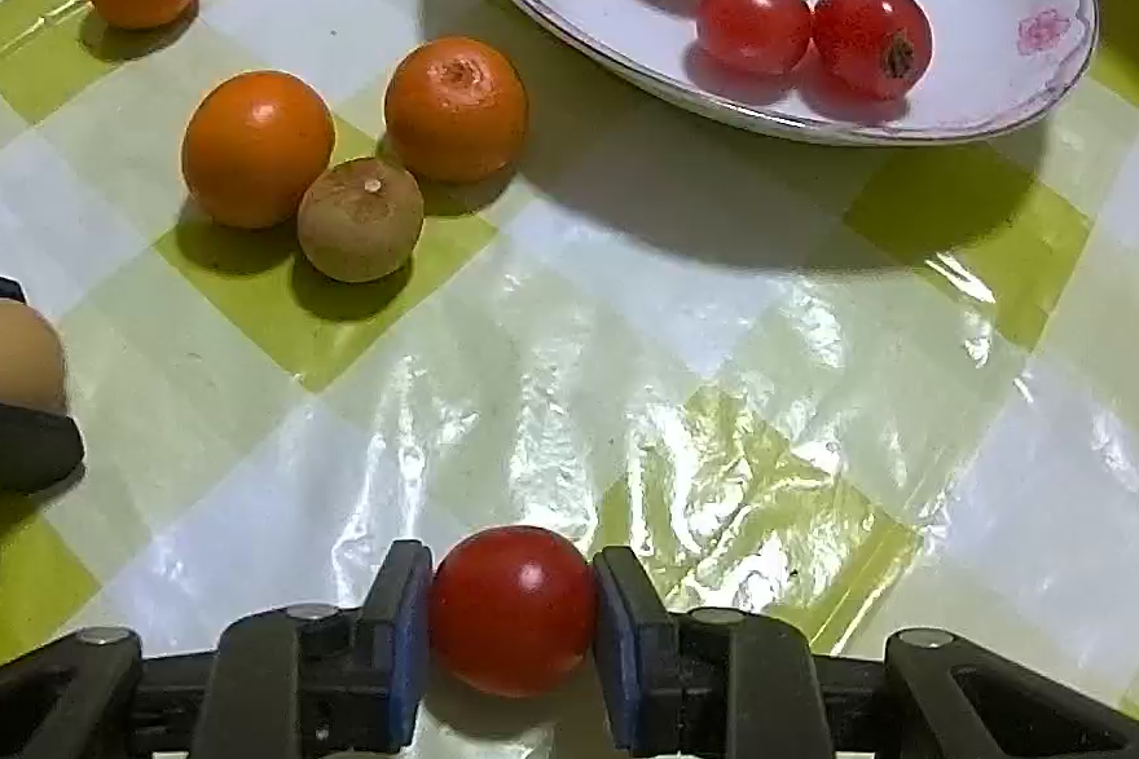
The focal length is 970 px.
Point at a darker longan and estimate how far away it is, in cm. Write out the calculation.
Location: (361, 219)
Edge pixels: (335, 280), (385, 161)
Apparent size = √((385 - 335)² + (280 - 161)²) = 129 px
Physical size ≈ 2.6 cm
Distance from the camera = focal length × physical size / apparent size = 970 × 2.6 / 129 = 19.6 cm
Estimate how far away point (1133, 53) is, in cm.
25.0
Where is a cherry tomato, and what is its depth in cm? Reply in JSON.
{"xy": [514, 609], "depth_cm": 12.6}
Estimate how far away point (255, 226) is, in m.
0.20
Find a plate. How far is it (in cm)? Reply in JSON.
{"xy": [1064, 18], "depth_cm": 21.7}
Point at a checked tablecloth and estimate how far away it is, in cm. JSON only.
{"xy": [760, 329], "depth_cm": 19.8}
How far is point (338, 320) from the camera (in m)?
0.20
